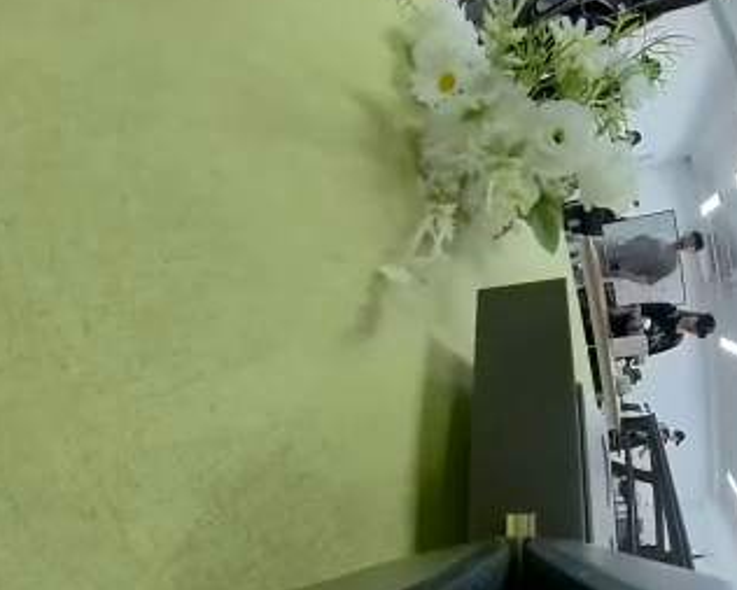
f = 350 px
Depth reading at the spot at pixel [255, 148]?
[A] 0.112 meters
[B] 0.060 meters
A
Give me the direct distance from the spot at pixel [425, 295] to the spot at pixel [327, 134].
[A] 0.080 meters
[B] 0.053 meters
A
How far away does the spot at pixel [327, 134] sit from the point where this was shot?
[A] 0.202 meters
[B] 0.097 meters
[C] 0.140 meters
C
Find the distance between the spot at pixel [385, 124] and the camera.
[A] 0.062 meters
[B] 0.175 meters
[C] 0.124 meters
[D] 0.088 meters
B
what is distance of the spot at pixel [353, 304] to the camera
[A] 0.045 meters
[B] 0.130 meters
[C] 0.064 meters
[D] 0.091 meters
B
What's the range from the camera to the spot at pixel [425, 295]?
[A] 0.091 meters
[B] 0.168 meters
B
how far away is the spot at pixel [255, 148] from the spot at pixel [274, 262]
[A] 0.005 meters
[B] 0.036 meters
[C] 0.009 meters
[D] 0.018 meters
B
More than 0.052 meters between the camera and the spot at pixel [274, 262]?
[A] No
[B] Yes
B
